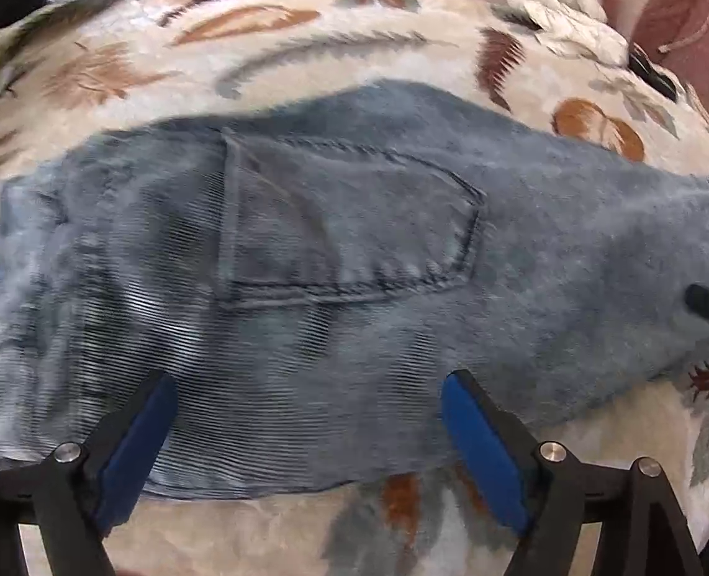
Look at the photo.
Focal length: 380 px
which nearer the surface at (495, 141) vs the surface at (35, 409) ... The surface at (35, 409).
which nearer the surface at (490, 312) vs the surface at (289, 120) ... The surface at (490, 312).
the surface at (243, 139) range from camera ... 15.6 centimeters.
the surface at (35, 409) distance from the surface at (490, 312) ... 17.9 centimeters.
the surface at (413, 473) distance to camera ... 13.6 centimeters.
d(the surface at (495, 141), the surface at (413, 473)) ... 20.2 centimeters.
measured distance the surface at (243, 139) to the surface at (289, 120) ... 7.0 centimeters.
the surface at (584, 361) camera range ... 15.1 centimeters.
